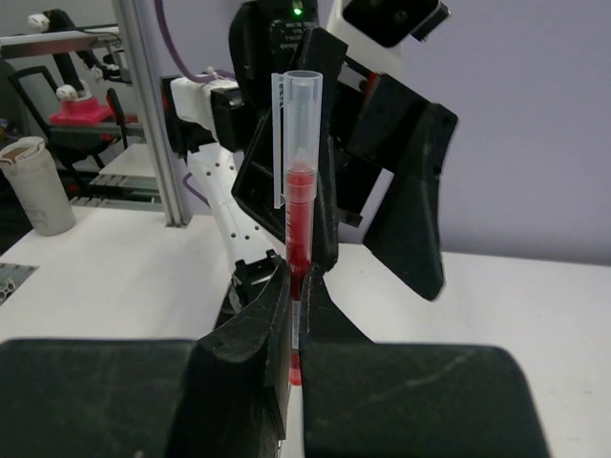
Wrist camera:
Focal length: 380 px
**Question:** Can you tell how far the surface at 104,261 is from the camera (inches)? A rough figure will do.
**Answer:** 29 inches.

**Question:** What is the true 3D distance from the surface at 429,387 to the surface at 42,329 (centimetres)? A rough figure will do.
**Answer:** 75 centimetres.

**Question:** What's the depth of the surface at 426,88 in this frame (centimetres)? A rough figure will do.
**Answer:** 64 centimetres.

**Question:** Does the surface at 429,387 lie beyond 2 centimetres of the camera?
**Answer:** Yes.

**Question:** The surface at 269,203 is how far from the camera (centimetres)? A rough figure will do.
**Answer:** 20 centimetres.

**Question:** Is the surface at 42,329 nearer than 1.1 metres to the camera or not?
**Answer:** Yes.

